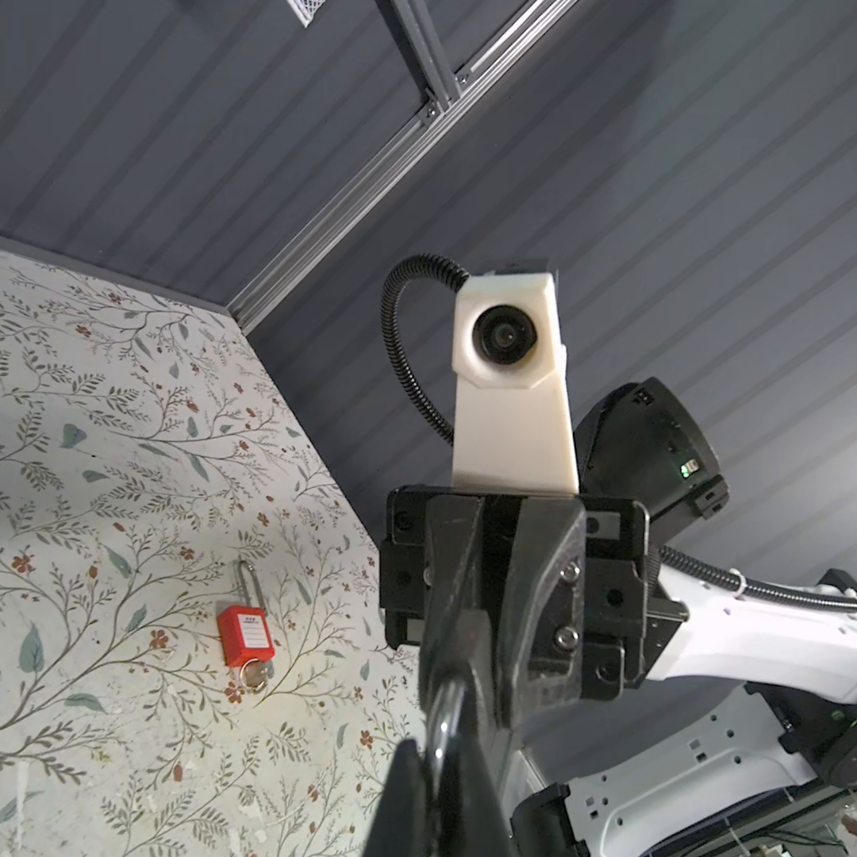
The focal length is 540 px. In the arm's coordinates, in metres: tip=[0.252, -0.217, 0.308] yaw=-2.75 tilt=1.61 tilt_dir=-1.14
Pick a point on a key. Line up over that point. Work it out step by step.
Key: pixel (445, 721)
Spot straight below the gripper: below the image
Offset right in the image ≈ 0.000 m
Offset up in the image ≈ 0.007 m
Image right, in the arm's axes = (cos(yaw), sin(yaw)) = (cos(-2.75), sin(-2.75)) = (-0.924, -0.382)
Image up, in the arm's axes = (-sin(yaw), cos(yaw)) = (0.382, -0.924)
Move = offset right · image right + offset up · image up = 0.000 · (-0.924, -0.382) + 0.007 · (0.382, -0.924) = (0.003, -0.006) m
Goal = tip + move = (0.252, -0.217) + (0.003, -0.006) = (0.255, -0.223) m
Length of the move = √(0.003² + (-0.006)²) = 0.007 m
Already lined up (within 0.02 m)? 0.007 < 0.02, so yes
